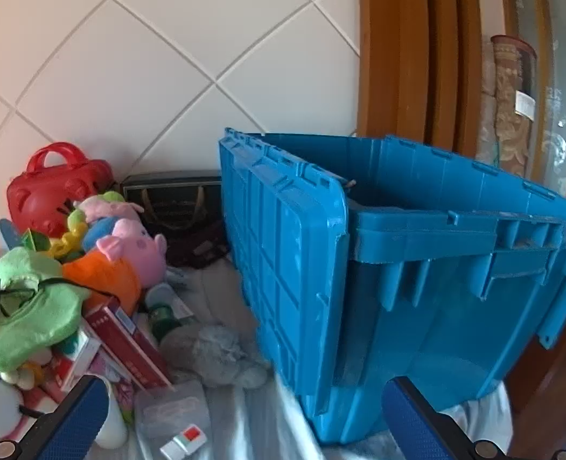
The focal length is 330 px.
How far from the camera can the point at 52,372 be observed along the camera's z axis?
0.27 metres

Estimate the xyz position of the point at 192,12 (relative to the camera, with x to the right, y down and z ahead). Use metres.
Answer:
(-0.228, -0.628, 0.765)

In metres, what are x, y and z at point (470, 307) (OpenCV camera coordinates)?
(0.175, 0.064, 0.265)

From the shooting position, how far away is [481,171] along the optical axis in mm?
489

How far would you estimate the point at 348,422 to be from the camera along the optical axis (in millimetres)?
300

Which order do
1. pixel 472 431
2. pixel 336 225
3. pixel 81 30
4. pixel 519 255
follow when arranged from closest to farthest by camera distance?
pixel 336 225 < pixel 519 255 < pixel 472 431 < pixel 81 30

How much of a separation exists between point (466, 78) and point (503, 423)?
3.216ft

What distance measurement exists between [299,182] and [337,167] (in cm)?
51.3

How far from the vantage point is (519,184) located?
411 millimetres

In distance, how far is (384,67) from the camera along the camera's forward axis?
0.87 metres

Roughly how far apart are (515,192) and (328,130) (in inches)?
25.92

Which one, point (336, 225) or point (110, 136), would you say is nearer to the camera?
point (336, 225)

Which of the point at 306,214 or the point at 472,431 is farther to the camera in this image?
the point at 472,431

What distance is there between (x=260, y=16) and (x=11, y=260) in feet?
2.86

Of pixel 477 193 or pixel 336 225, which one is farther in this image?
pixel 477 193

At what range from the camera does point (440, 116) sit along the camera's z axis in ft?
2.99

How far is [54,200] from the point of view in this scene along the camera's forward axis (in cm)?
65.9

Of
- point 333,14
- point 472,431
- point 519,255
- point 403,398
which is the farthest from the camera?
point 333,14

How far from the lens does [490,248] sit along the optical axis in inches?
8.75

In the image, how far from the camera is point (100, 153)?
0.83m

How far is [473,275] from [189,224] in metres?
0.70

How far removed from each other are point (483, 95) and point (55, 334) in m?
1.28

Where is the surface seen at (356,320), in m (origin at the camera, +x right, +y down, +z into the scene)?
(0.055, 0.064, 0.232)
